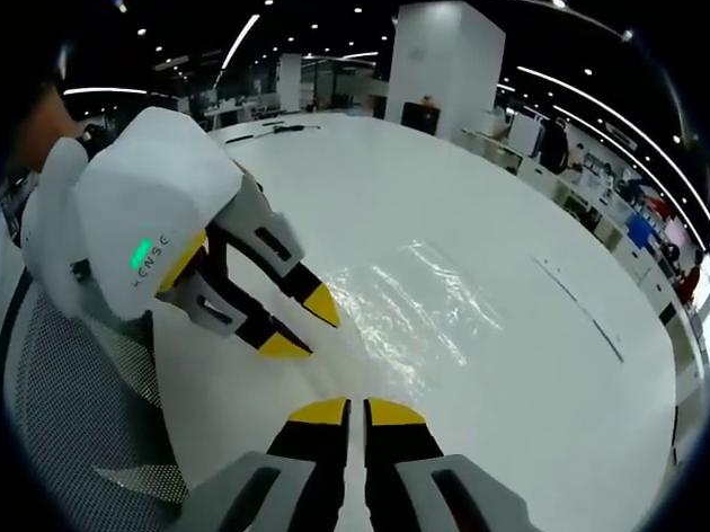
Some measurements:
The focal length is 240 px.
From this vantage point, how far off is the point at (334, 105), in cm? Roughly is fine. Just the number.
437
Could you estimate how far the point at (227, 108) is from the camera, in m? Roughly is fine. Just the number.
3.58
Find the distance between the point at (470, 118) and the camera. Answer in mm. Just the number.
1928
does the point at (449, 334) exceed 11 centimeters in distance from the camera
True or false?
true
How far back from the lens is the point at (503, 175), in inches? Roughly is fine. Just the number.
31
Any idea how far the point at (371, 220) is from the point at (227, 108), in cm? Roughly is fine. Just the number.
525
